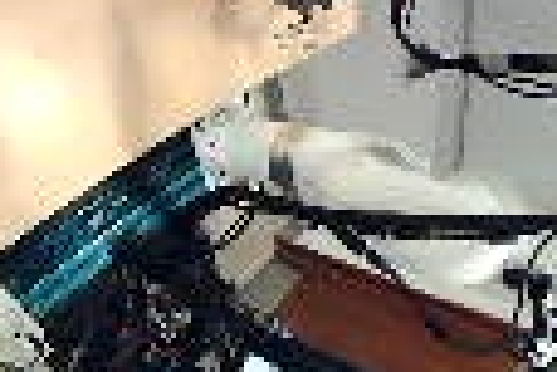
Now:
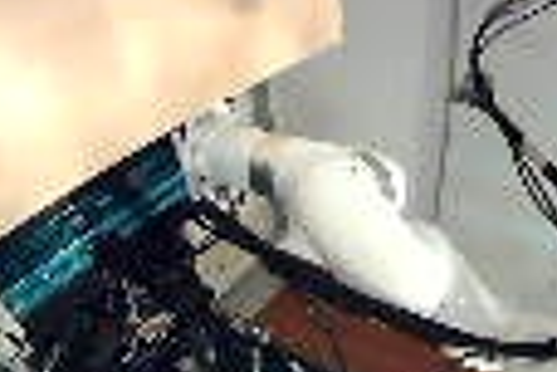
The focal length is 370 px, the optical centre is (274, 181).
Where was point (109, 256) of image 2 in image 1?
[128, 254]
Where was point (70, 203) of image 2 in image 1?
[86, 202]
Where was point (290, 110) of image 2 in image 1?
[305, 100]
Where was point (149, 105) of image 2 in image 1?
[164, 103]
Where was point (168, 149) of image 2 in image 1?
[186, 144]
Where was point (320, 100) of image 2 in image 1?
[332, 88]
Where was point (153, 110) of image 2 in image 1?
[169, 108]
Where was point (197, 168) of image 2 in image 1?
[216, 163]
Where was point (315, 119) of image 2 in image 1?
[330, 114]
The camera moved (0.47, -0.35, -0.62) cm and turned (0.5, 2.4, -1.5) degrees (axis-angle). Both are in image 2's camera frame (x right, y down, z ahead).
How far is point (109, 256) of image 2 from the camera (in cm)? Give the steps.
Match in image 1: (128, 254)
Lens distortion: too large to triangulate
Estimated depth ≈ 48.6 cm
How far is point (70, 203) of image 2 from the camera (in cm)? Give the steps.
Match in image 1: (86, 202)
Lens distortion: too large to triangulate
Estimated depth ≈ 44.5 cm
